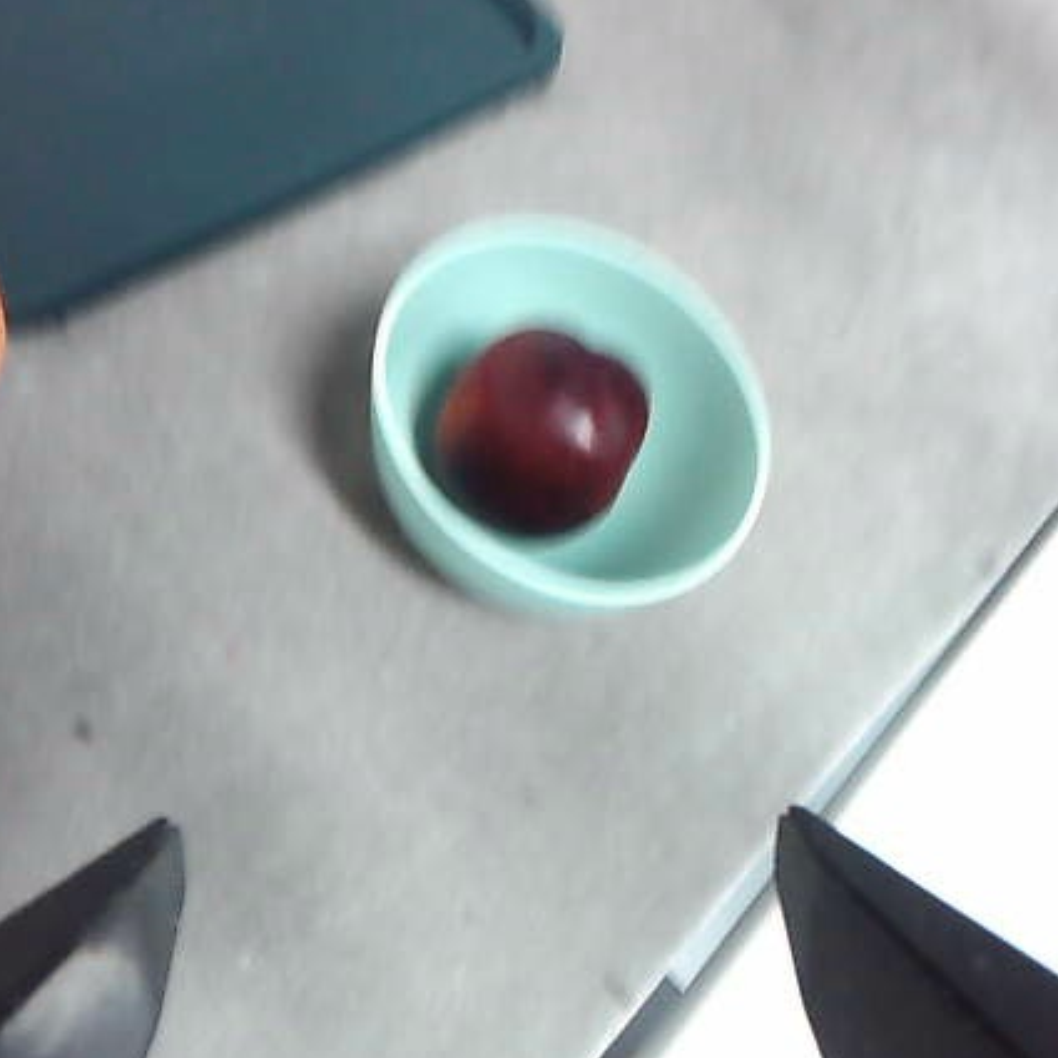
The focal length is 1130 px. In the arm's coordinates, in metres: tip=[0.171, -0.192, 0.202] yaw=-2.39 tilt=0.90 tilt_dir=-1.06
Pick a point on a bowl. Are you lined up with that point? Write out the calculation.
Bowl: at (419, 349)
Where the gripper would land if lowered straight down: (278, 1048)
Offset right in the picture ≈ 0.023 m
Offset up in the picture ≈ 0.197 m
Picture right, in the arm's axes = (cos(yaw), sin(yaw)) = (cos(-2.39), sin(-2.39)) = (-0.731, -0.683)
Picture up, in the arm's axes = (-sin(yaw), cos(yaw)) = (0.683, -0.731)
Move = offset right × picture right + offset up × picture up = 0.023 × (-0.731, -0.683) + 0.197 × (0.683, -0.731) = (0.118, -0.160) m
New position = tip + move = (0.171, -0.192) + (0.118, -0.160) = (0.289, -0.352) m
Distance to move = √(0.118² + (-0.160)²) = 0.199 m
Lined up (within 0.02 m)? 0.199 ≥ 0.02, so no
